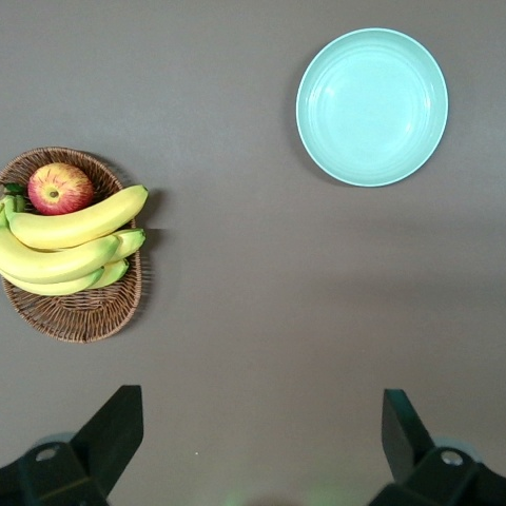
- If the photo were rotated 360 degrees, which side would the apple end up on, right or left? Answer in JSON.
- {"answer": "left"}
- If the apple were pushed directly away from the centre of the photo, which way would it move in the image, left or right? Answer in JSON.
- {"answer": "left"}
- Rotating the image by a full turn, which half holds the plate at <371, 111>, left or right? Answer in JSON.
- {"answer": "right"}
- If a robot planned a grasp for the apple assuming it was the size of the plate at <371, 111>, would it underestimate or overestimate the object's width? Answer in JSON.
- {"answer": "overestimate"}
